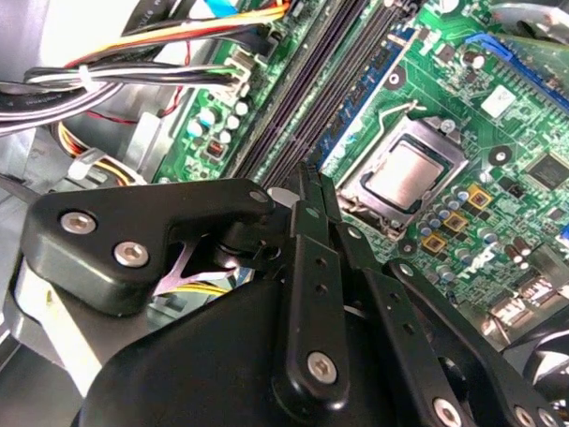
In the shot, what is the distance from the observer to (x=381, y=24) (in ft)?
0.558

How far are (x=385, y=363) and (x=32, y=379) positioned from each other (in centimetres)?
21.1

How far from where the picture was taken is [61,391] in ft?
0.685

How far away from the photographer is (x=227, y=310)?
7.7cm

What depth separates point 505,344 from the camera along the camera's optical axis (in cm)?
23.8

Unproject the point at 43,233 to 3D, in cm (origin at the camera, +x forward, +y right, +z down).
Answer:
(6.9, -4.5, 0.4)

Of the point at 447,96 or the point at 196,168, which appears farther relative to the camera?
the point at 196,168

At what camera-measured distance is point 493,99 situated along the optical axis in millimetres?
187

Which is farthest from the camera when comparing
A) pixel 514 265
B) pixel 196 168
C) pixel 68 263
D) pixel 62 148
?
pixel 514 265

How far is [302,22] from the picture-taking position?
172 mm

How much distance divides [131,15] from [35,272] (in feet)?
0.328

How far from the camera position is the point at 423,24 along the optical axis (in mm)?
171

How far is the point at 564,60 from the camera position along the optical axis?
124 millimetres

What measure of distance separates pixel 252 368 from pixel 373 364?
1.15 inches

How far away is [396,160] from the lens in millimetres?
201

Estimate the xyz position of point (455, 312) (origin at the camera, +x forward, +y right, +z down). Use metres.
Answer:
(0.112, 0.051, 0.030)

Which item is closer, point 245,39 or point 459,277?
point 245,39

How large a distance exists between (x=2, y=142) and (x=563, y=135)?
27.7 cm

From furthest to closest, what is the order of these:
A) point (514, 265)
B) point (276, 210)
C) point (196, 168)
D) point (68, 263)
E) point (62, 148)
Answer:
point (514, 265) → point (196, 168) → point (62, 148) → point (276, 210) → point (68, 263)

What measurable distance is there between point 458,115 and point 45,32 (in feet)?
0.737

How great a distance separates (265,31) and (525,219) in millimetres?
185

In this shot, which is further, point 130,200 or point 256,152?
point 256,152

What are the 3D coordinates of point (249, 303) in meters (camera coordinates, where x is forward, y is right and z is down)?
(0.081, -0.008, 0.020)
